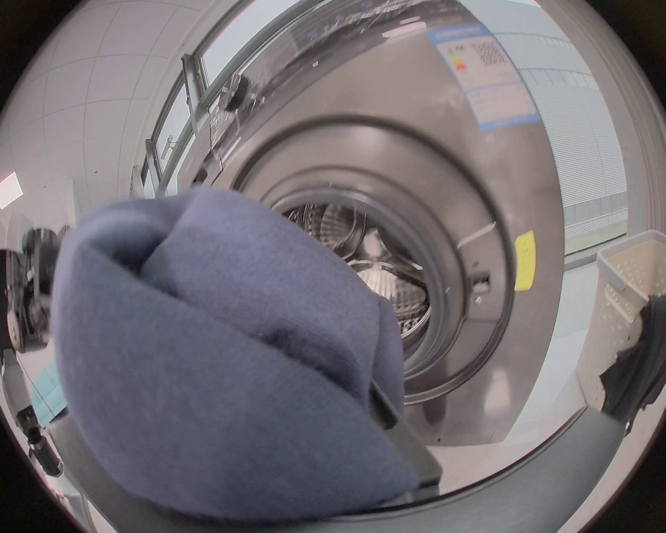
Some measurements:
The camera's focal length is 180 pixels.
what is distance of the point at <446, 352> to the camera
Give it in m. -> 0.196 metres
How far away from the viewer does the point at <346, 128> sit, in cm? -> 14.8 centimetres
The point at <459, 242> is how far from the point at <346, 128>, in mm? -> 152 millimetres
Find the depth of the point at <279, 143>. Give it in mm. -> 184 millimetres
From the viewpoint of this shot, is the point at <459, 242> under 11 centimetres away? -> no
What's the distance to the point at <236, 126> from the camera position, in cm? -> 18.7 centimetres
